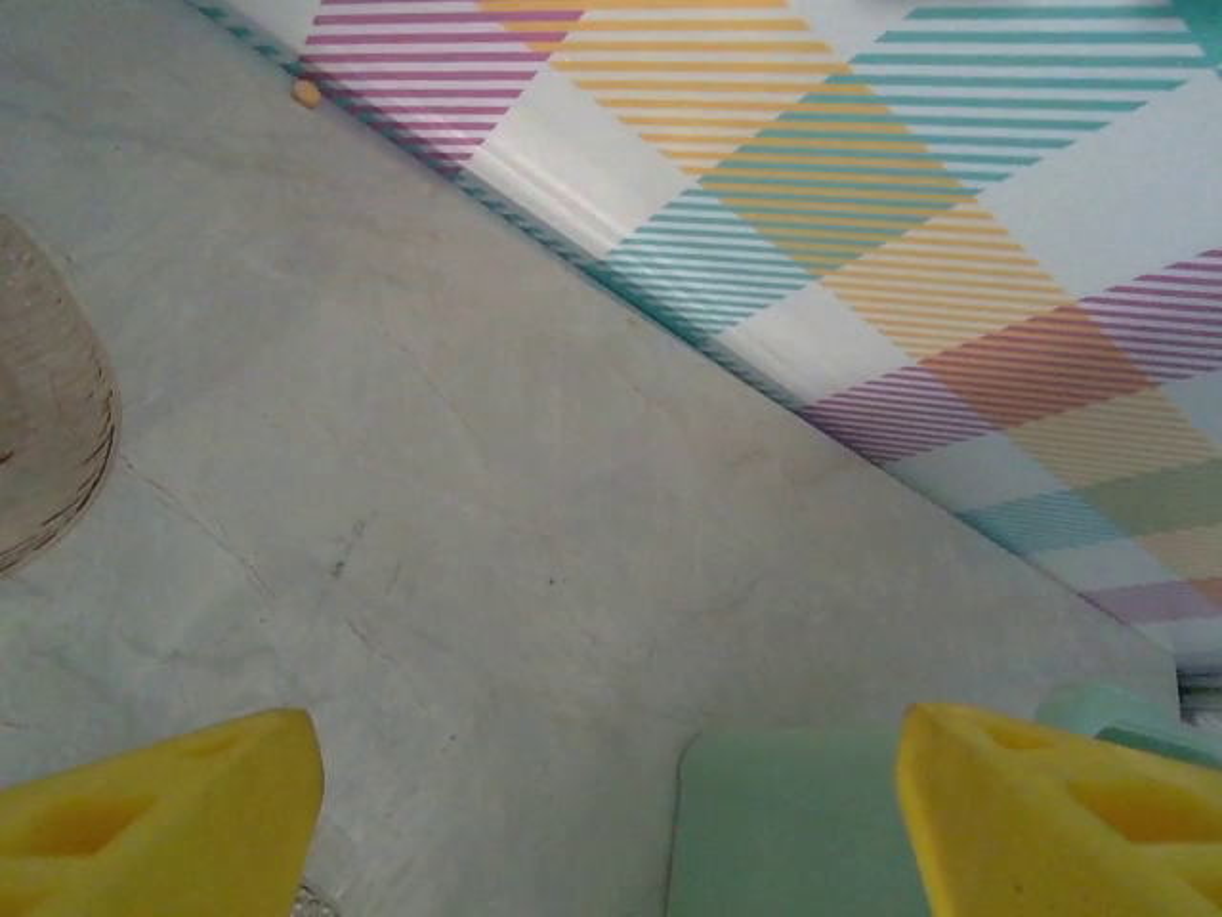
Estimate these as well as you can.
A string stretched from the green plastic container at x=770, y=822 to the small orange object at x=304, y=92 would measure 37.0 centimetres.
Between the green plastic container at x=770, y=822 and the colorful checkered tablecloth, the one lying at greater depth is the colorful checkered tablecloth.
